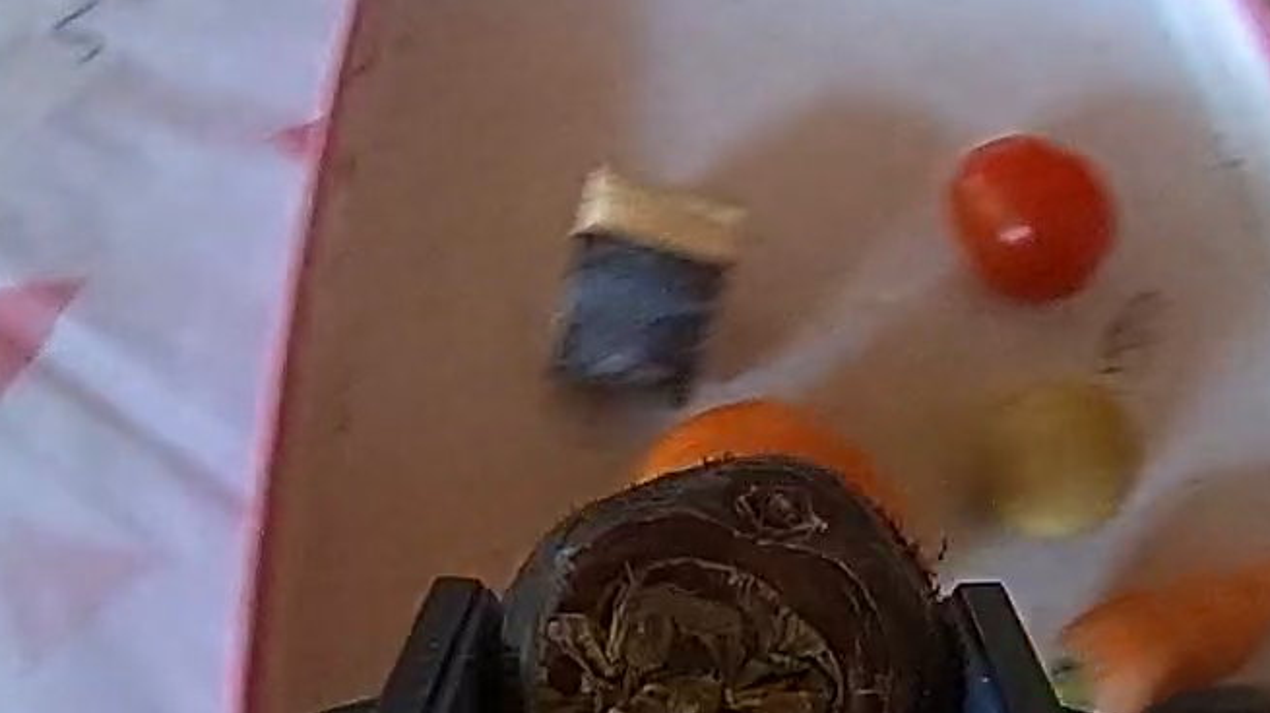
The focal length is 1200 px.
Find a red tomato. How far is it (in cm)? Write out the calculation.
Pixel: (1034, 217)
Edge pixels: (993, 139), (1071, 295)
Size in pixels = sqrt((1071 - 993)^2 + (295 - 139)^2) = 174 px
True size ≈ 3.1 cm
Depth = focal length * true size / size in pixels = 1200 * 3.1 / 174 = 21.4 cm
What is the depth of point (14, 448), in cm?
17.5
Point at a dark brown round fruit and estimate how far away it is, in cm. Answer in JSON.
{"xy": [724, 682], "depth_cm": 9.8}
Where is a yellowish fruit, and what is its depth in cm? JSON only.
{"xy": [1057, 454], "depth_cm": 17.4}
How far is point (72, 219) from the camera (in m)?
0.204
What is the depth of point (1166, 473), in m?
0.199
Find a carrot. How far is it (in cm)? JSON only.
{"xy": [1199, 609], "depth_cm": 16.6}
